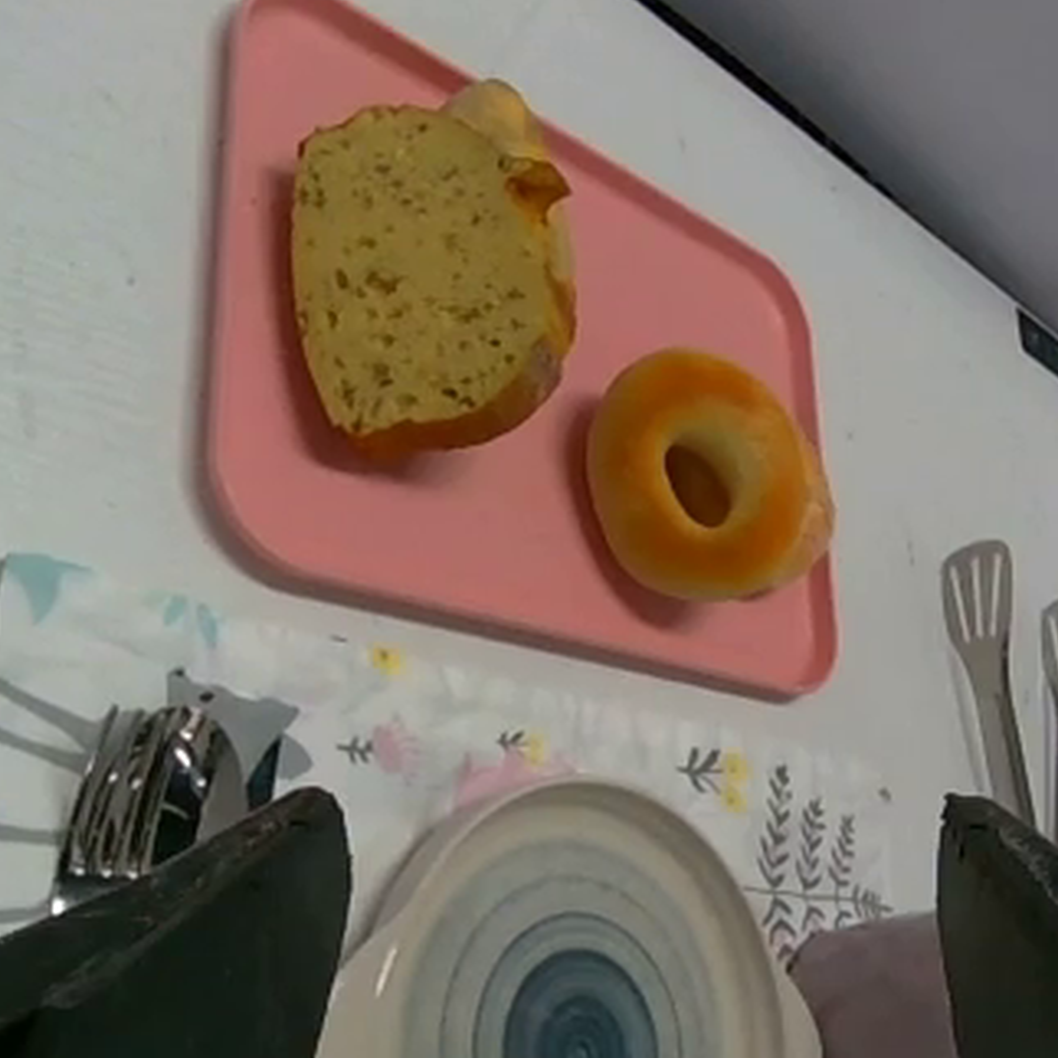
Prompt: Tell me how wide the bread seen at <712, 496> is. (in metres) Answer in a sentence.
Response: The real-world width of the bread seen at <712, 496> is close to 0.085 m.

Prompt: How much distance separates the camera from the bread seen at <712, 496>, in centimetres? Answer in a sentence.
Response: The depth of the bread seen at <712, 496> is 50.0 cm.

